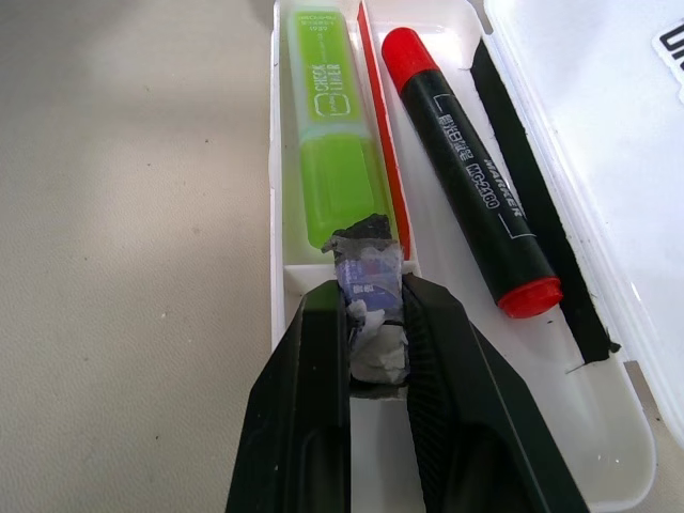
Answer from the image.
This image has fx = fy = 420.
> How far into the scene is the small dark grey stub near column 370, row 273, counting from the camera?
About 9.1 centimeters.
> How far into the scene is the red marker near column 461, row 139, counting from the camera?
About 14.0 centimeters.
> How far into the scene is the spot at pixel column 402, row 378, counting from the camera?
About 8.1 centimeters.
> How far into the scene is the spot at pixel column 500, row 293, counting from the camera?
About 11.9 centimeters.
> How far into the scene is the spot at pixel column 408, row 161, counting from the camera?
About 15.7 centimeters.
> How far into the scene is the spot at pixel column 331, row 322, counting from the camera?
About 7.5 centimeters.
